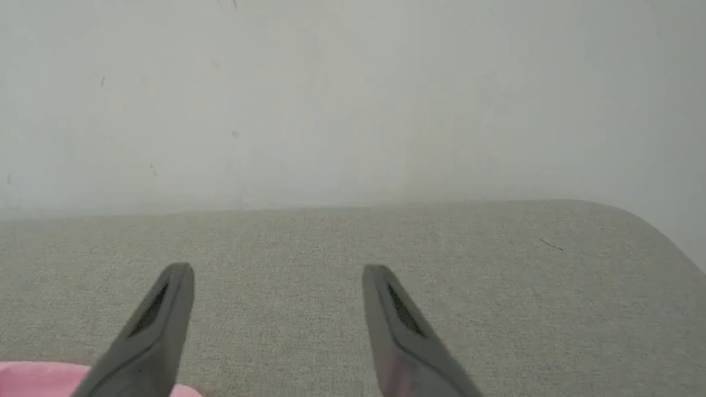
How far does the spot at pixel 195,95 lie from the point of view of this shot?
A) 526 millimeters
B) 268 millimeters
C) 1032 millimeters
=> A
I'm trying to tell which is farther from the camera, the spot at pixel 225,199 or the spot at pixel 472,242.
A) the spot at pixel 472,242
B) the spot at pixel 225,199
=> B
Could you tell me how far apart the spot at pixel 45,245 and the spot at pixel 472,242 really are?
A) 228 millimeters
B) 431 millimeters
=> B
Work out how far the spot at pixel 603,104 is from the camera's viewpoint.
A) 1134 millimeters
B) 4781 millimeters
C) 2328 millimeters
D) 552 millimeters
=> D
